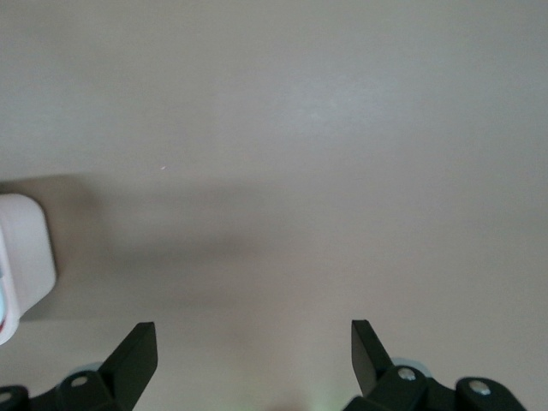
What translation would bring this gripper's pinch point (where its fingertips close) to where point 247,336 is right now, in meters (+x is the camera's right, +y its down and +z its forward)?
(-0.044, 0.195, 0.483)

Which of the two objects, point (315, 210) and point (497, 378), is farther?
point (497, 378)

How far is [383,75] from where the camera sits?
0.55m

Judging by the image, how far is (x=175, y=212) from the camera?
23.49 inches

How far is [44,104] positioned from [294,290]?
0.55 meters

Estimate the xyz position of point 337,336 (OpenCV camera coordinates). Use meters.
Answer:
(0.121, 0.254, 0.646)

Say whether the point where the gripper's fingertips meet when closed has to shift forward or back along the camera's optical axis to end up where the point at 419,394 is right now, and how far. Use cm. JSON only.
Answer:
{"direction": "back", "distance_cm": 6.8}

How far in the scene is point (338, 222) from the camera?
1.966 ft

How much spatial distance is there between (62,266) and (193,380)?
1.115ft

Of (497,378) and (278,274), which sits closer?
(278,274)

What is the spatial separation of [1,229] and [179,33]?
1.310 feet

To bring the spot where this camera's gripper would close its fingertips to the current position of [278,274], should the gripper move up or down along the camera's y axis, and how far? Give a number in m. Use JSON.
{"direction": "down", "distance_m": 0.066}

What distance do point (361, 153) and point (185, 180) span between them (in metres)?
0.31

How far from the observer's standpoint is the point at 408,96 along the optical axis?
1.818 ft

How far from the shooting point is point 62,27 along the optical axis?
0.54 meters

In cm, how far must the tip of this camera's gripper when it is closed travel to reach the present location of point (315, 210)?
44.2

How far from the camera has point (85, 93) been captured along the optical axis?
556 mm

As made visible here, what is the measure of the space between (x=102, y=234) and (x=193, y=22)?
402mm

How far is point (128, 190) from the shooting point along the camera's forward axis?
23.20 inches

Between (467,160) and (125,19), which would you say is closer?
(125,19)

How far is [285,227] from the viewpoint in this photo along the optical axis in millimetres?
601

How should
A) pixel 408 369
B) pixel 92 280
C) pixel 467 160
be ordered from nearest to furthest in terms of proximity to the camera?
pixel 408 369 < pixel 467 160 < pixel 92 280

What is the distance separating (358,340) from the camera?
13.5 cm

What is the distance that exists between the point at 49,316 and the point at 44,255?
14.7 centimetres

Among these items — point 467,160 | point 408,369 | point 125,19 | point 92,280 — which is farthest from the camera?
point 92,280

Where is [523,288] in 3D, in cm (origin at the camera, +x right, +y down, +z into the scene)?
(47.1, 15.6, 62.4)

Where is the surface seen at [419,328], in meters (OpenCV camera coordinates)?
(0.281, 0.237, 0.641)
